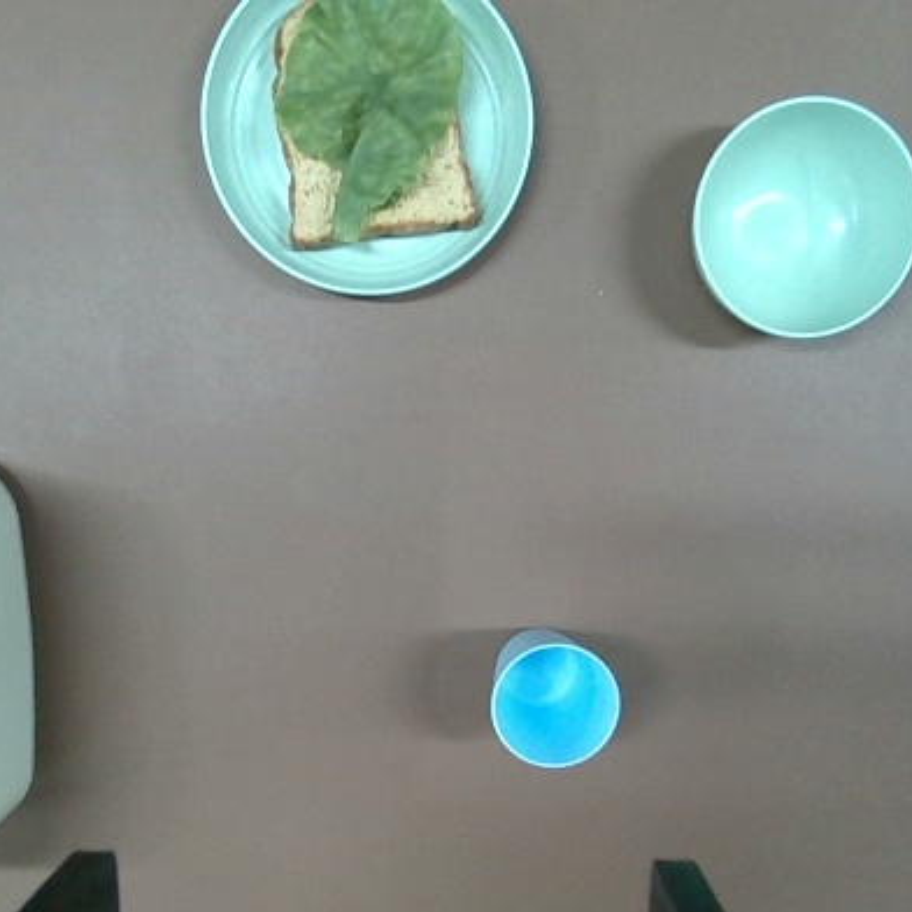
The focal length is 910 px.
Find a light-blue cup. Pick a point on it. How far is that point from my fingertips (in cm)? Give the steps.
Where the fingertips would meet: pixel (385, 909), depth ≈ 16.4 cm
Light-blue cup: pixel (557, 696), depth ≈ 60.6 cm
Forward = object depth - fingertip depth = 60.6 - 16.4 = 44.2 cm
Right of the fingertips ≈ 8.7 cm
Down from the fingertips ≈ 2.4 cm
Distance = √(forward² + right² + down²) = √(44.2² + 8.7² + 2.4²) = 45.1 cm
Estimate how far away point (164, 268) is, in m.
0.573
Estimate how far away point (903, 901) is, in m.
0.656
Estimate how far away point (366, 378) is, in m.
0.586
